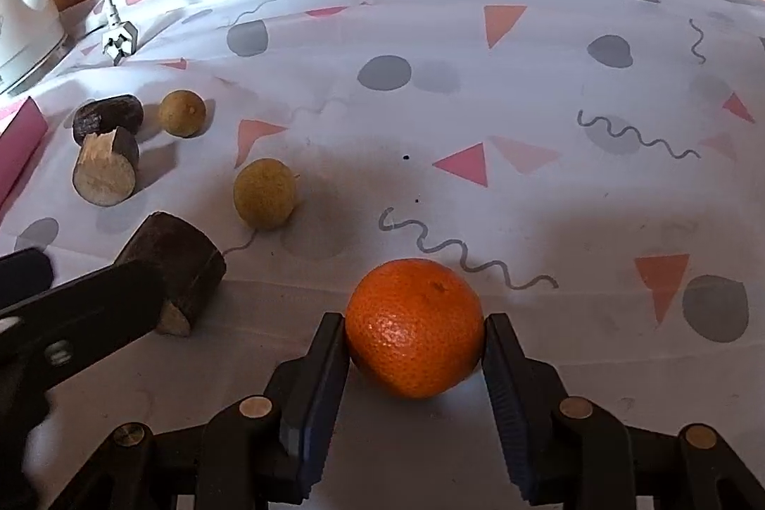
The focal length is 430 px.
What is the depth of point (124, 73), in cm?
24.6
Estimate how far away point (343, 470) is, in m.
0.102
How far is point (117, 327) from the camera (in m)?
0.080
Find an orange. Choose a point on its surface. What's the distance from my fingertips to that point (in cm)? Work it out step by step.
Where the fingertips would meet: pixel (417, 328), depth ≈ 12.9 cm
Orange: pixel (414, 316), depth ≈ 10.2 cm
Forward = object depth - fingertip depth = 10.2 - 12.9 = -2.7 cm
Right of the fingertips ≈ -0.1 cm
Down from the fingertips ≈ -1.1 cm
Straight-line distance = √(forward² + right² + down²) = √((-2.7)² + (-0.1)² + (-1.1)²) = 2.9 cm
